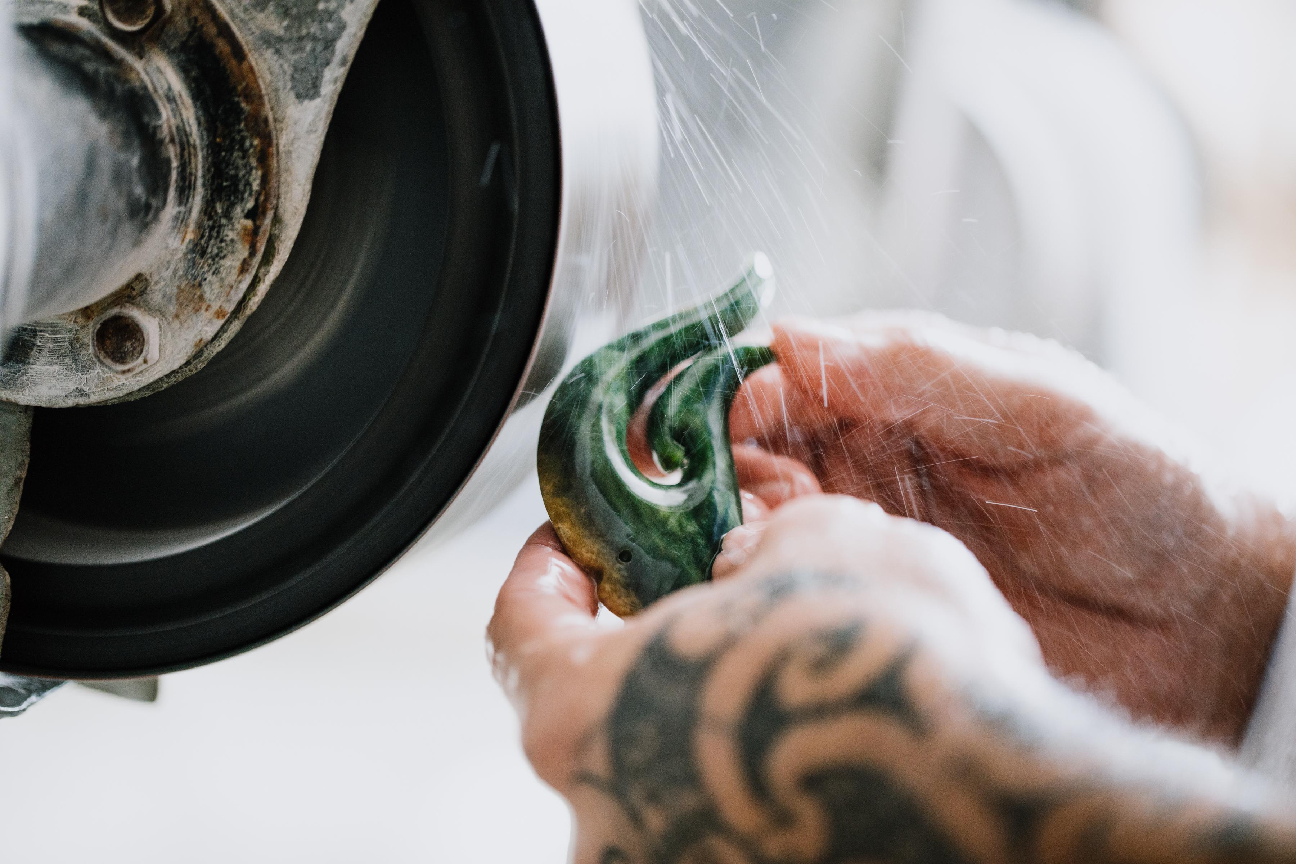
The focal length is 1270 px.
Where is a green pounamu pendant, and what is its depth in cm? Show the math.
Position in the image: (680, 439)
Opposite edges: (600, 597), (758, 255)
Apparent size = √((758 - 600)² + (597 - 255)²) = 377 px
Actual size ≈ 8.0 cm
Distance = focal length · actual size / apparent size = 1270 · 8.0 / 377 = 26.9 cm
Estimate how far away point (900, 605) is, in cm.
17.8
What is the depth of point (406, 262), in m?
0.278
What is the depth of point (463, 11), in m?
0.252
